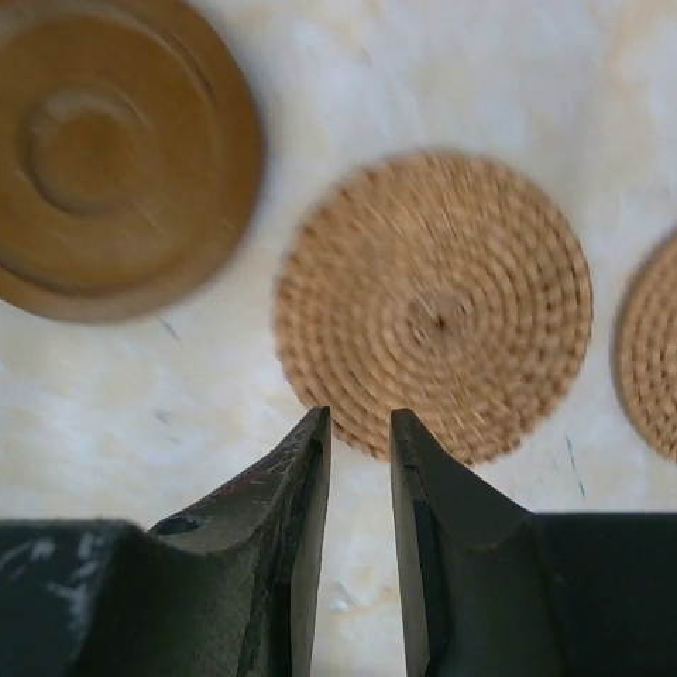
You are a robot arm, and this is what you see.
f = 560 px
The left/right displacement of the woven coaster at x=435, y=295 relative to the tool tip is 2.4 centimetres right.
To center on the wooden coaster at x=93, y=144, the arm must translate left.
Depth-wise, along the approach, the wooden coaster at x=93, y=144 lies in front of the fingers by 7.8 centimetres.
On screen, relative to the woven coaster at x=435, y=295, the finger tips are lower.
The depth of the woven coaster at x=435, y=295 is 18.5 centimetres.
